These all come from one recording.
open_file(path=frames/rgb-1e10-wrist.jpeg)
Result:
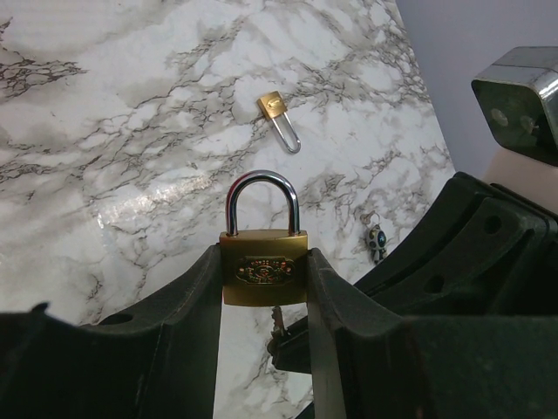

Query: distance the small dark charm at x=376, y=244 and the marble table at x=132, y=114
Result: About 31.5 cm
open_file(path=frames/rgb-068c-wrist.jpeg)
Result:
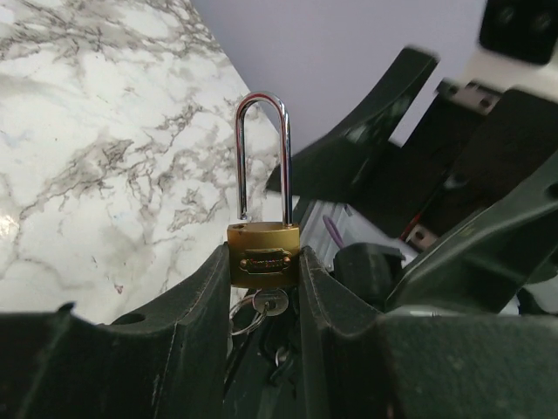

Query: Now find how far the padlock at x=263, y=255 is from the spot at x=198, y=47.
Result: About 47.9 cm
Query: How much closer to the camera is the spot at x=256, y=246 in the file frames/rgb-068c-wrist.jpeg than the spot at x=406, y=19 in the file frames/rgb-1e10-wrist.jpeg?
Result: 50.2 cm
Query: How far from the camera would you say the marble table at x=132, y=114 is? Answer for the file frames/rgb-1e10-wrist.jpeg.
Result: About 30.1 cm
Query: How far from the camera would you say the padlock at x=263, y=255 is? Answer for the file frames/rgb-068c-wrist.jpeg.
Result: About 13.5 cm
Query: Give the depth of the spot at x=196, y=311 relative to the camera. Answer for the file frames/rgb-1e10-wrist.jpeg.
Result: About 9.0 cm
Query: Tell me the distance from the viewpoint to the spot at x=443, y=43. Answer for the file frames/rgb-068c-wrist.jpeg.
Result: About 50.6 cm
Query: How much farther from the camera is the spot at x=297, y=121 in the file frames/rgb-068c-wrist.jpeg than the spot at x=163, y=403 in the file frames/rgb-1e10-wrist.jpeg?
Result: 56.4 cm
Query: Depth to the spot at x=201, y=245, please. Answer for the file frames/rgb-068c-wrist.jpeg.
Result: About 37.1 cm
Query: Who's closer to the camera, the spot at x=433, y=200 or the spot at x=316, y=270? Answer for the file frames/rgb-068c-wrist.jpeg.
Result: The spot at x=316, y=270
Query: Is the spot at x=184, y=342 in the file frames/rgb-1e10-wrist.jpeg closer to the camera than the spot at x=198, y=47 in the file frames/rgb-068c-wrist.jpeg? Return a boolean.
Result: True
